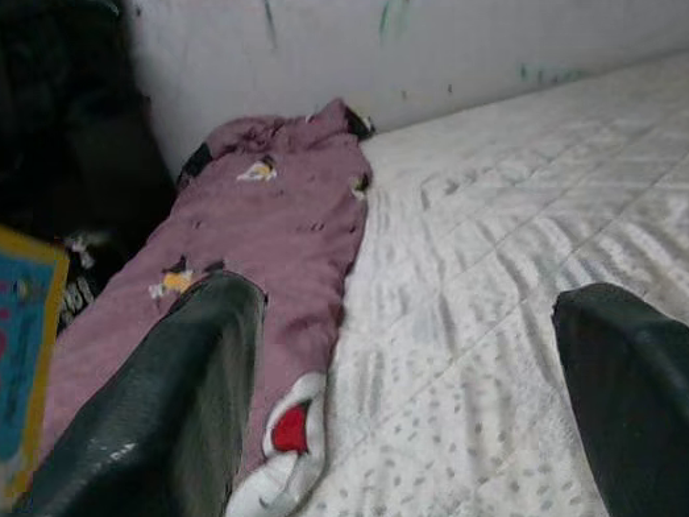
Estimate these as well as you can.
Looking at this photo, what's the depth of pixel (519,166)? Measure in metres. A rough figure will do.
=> 0.85 metres
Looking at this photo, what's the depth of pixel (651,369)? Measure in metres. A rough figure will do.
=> 0.07 metres
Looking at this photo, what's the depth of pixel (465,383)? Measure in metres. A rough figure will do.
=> 0.42 metres
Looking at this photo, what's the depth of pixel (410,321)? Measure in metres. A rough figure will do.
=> 0.53 metres
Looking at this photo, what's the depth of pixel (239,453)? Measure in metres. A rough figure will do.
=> 0.09 metres
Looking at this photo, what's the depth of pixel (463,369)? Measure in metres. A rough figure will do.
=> 0.44 metres
